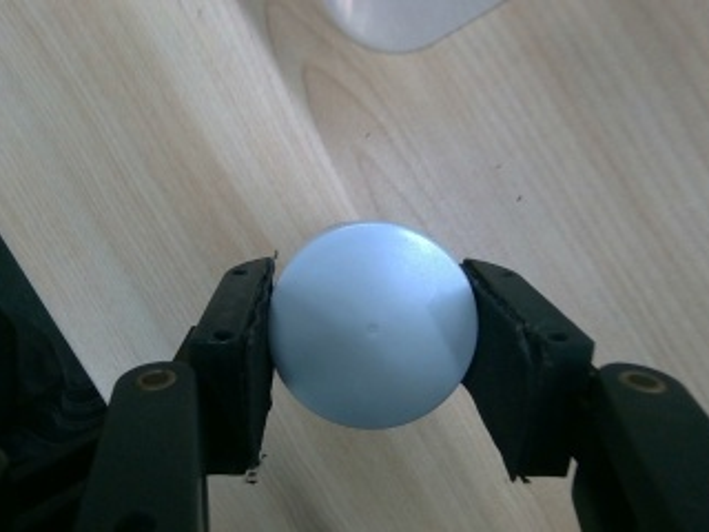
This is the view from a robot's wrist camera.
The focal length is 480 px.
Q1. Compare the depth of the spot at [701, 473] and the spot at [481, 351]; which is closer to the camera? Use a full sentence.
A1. Of the spot at [481, 351] and the spot at [701, 473], the one nearer the lens is the spot at [701, 473].

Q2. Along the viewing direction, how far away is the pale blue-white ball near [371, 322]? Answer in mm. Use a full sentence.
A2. The photo places the pale blue-white ball near [371, 322] at a depth of 87 mm.

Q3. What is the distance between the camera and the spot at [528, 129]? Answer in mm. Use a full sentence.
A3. Along the camera's viewing axis, the spot at [528, 129] is 184 mm out.

